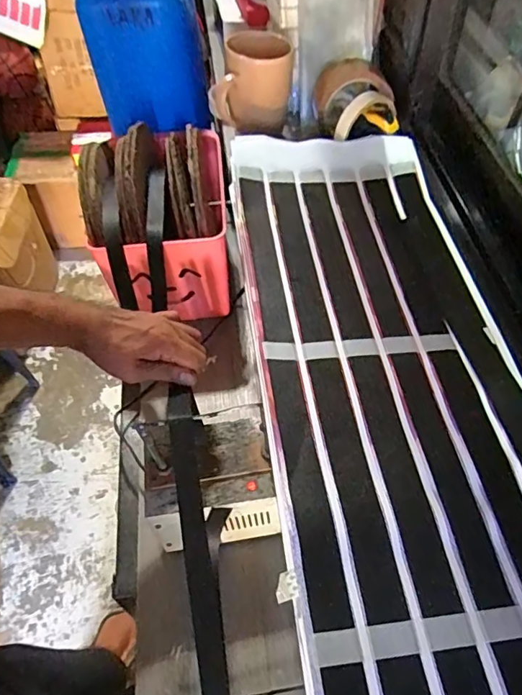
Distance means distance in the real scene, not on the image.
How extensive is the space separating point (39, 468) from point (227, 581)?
1201 mm

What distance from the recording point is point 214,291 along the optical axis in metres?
0.85

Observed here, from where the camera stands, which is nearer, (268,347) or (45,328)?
(268,347)

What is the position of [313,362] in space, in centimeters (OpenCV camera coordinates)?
(4.5, 1.5, 41.5)

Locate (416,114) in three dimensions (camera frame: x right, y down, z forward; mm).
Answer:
(197, -284, 658)

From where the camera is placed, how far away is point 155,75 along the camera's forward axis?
0.95m

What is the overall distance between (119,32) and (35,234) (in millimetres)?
1252

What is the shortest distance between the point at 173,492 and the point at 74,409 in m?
1.29

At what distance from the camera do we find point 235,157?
0.57 meters

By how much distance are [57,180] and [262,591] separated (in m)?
1.96

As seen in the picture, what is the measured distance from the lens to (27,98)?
2.55 meters

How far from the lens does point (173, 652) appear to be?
21.45 inches

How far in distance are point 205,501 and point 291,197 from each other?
34.5 centimetres

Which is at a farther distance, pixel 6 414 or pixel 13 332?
pixel 6 414

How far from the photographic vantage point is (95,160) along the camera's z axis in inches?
32.39

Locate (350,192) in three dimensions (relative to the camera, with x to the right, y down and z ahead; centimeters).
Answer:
(10.1, -16.7, 57.9)

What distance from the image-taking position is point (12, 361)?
6.013 feet

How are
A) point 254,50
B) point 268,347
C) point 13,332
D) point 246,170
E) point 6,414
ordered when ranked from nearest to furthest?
point 268,347 → point 13,332 → point 246,170 → point 254,50 → point 6,414

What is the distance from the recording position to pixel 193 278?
0.83m

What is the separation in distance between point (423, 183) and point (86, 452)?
138.3 centimetres

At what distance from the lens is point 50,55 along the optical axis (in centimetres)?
210.8

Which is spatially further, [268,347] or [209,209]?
[209,209]

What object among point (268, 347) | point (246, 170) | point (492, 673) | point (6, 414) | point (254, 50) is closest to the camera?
point (492, 673)
